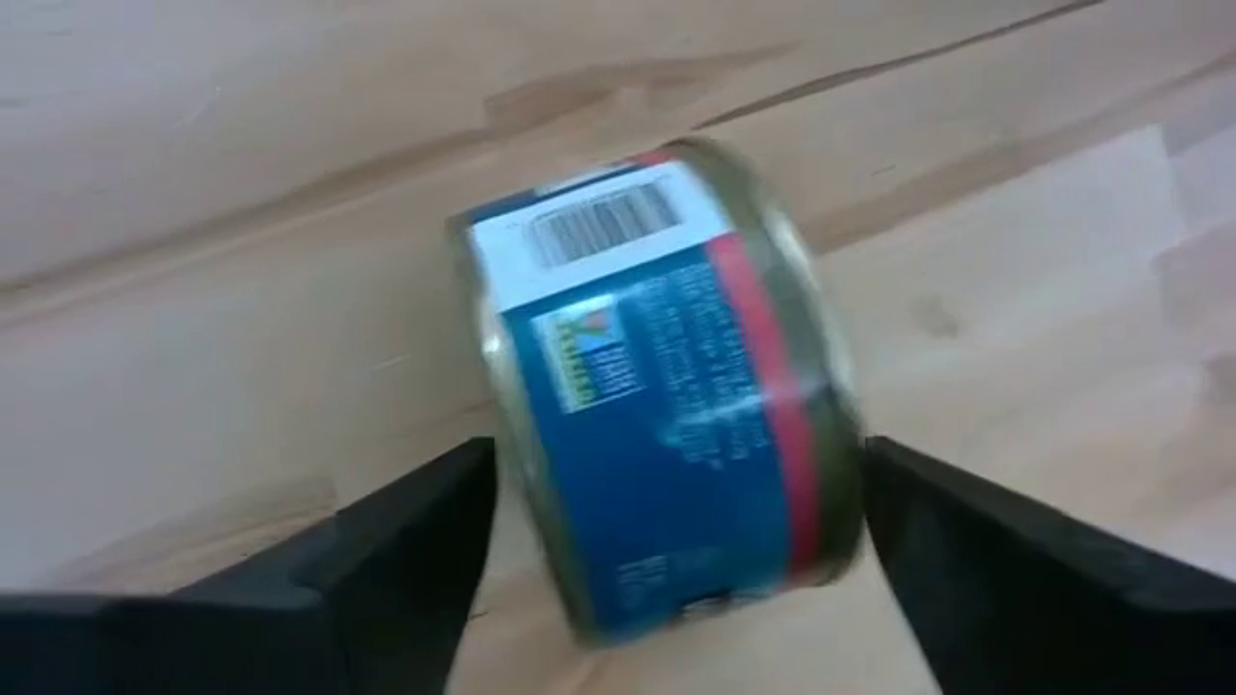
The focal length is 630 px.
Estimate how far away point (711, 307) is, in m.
0.082
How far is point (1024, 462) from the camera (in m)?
0.201
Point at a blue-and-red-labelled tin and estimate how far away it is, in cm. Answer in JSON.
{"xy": [663, 348], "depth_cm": 8.1}
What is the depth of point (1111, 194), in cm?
21.2
